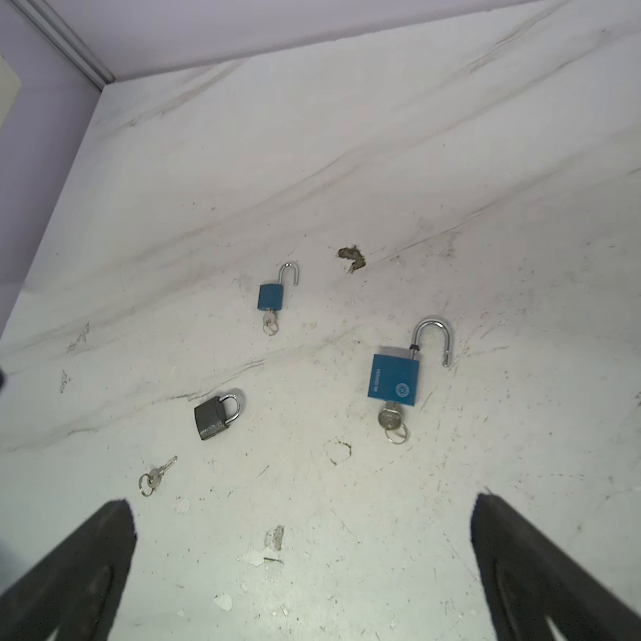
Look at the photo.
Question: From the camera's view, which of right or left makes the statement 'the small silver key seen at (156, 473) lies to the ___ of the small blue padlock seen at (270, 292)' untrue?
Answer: Right.

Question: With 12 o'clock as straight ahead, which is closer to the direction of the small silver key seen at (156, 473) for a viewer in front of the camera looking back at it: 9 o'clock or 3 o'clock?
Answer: 3 o'clock.

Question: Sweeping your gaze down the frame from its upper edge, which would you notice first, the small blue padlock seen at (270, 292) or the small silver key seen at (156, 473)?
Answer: The small blue padlock.

